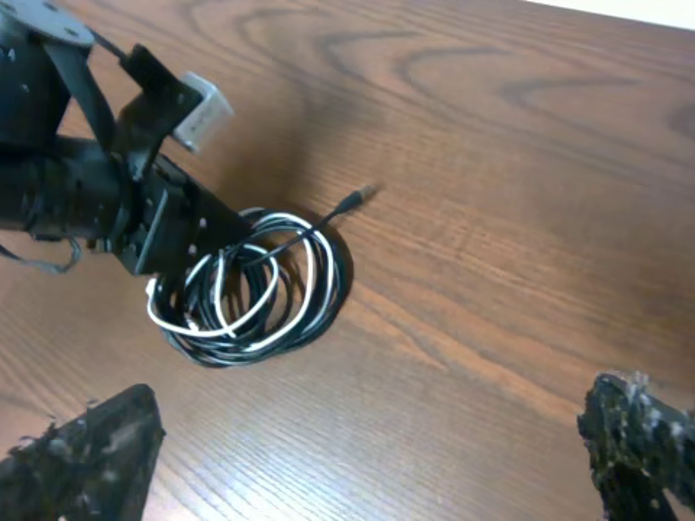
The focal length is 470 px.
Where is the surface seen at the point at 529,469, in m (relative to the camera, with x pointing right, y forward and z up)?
(0.121, 0.308, -0.139)

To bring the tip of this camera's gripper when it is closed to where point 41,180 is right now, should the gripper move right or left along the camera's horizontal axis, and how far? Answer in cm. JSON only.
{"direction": "left", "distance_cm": 16.7}

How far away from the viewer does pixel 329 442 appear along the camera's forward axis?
346 millimetres

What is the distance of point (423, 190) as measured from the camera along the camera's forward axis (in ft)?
1.30

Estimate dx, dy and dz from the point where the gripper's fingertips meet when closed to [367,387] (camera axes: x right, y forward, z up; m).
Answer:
(0.012, 0.258, -0.061)

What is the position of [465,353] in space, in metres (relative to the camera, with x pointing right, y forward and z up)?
(0.087, 0.343, -0.069)

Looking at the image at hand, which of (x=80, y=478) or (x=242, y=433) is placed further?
(x=242, y=433)

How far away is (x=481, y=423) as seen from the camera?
1.065ft

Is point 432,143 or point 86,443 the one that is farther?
point 432,143

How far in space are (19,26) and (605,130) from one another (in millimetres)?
393

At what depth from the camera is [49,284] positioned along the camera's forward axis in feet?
1.51

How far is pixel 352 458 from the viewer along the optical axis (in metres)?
0.34

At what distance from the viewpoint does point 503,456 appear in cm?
31.4

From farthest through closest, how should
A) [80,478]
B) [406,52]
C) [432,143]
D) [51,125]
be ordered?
[406,52], [432,143], [51,125], [80,478]

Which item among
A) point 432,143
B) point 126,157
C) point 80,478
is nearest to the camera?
point 80,478

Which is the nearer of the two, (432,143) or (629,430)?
(629,430)

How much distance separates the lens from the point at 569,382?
31.9 centimetres

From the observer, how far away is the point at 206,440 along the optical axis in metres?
0.37

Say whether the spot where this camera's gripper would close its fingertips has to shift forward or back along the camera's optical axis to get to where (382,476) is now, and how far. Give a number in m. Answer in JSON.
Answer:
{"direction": "forward", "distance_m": 0.234}

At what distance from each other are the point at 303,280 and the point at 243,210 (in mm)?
94

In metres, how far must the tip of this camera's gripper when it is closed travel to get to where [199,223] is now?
0.26

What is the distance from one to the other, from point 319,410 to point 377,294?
0.325ft

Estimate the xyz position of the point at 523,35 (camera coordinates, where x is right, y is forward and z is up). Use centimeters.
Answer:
(16.3, 42.7, 20.8)

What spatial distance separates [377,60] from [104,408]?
0.44 meters

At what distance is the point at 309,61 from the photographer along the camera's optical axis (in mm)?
478

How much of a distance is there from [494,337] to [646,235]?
0.14 meters

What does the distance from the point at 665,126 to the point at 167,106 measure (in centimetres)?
37.4
